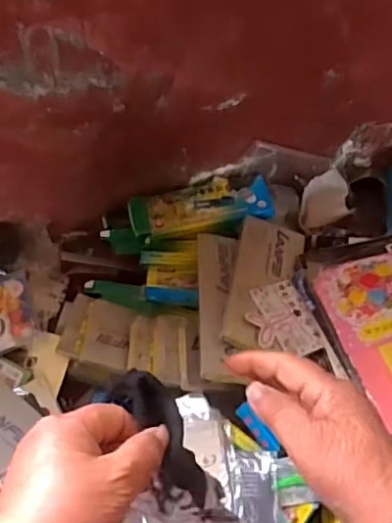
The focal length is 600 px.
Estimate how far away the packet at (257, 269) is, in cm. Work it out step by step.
Endpoints: (275, 223), (244, 349)
Physical size ≈ 16.6 cm
Size in the image = √((275 - 244)² + (349 - 223)²) = 130 px
Distance = focal length × physical size / size in the image = 600 × 16.6 / 130 = 76.6 cm
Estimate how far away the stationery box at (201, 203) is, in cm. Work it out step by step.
Endpoints: (129, 220), (269, 191)
Physical size ≈ 20.8 cm
Size in the image = √((269 - 129)² + (220 - 191)²) = 143 px
Distance = focal length × physical size / size in the image = 600 × 20.8 / 143 = 87.3 cm
